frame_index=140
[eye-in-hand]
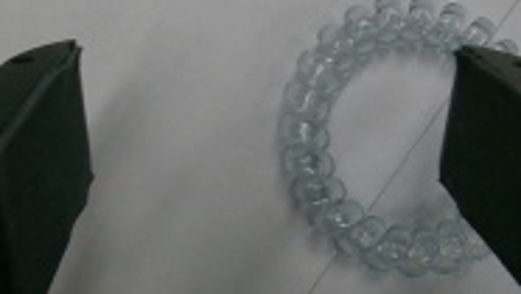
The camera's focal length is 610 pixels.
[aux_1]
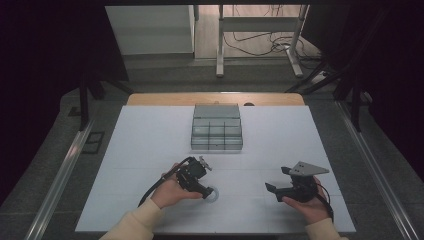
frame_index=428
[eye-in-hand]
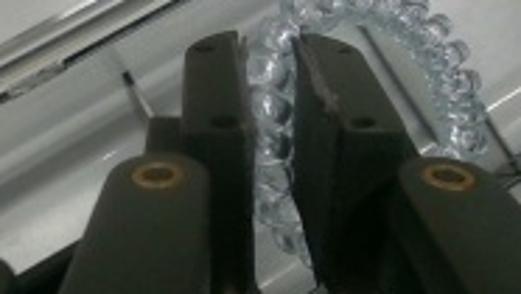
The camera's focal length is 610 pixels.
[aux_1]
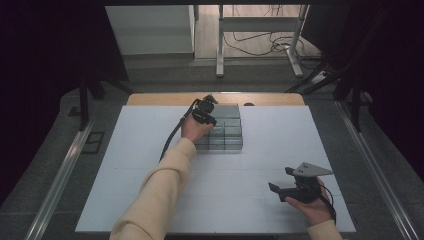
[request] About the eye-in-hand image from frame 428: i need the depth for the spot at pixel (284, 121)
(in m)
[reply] Approximately 0.115m
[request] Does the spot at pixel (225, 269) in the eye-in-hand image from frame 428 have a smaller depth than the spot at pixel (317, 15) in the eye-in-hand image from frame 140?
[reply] Yes
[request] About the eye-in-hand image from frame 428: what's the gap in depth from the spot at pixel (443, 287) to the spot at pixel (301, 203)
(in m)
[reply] Approximately 0.039m
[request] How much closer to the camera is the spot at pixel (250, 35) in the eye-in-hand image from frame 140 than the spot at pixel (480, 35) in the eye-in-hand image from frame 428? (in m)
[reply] 0.034m
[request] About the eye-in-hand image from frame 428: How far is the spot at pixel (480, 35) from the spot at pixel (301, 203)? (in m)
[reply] Approximately 0.079m
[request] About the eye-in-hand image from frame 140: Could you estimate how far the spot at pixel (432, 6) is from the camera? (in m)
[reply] Approximately 0.128m
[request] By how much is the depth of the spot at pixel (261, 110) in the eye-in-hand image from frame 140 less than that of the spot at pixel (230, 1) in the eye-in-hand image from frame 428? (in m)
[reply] 0.023m
